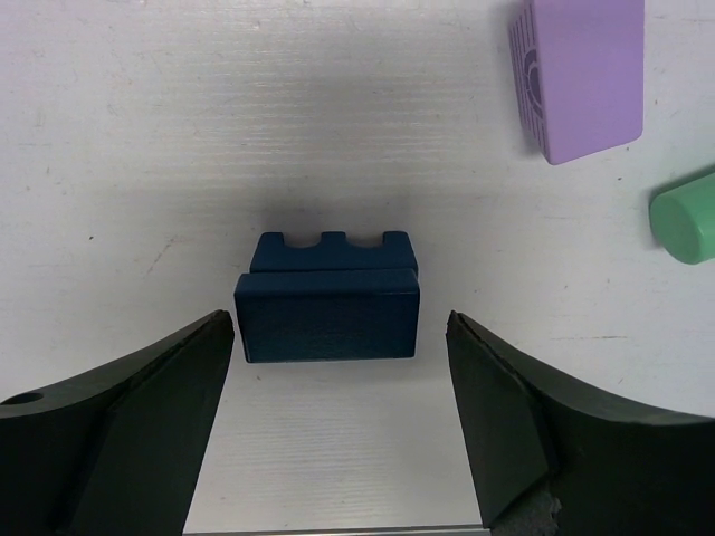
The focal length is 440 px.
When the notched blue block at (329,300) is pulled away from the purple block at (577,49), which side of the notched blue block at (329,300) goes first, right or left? left
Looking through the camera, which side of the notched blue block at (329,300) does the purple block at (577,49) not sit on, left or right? left
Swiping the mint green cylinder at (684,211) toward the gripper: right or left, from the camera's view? left
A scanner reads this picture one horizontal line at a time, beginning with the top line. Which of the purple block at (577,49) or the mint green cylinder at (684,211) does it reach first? the purple block
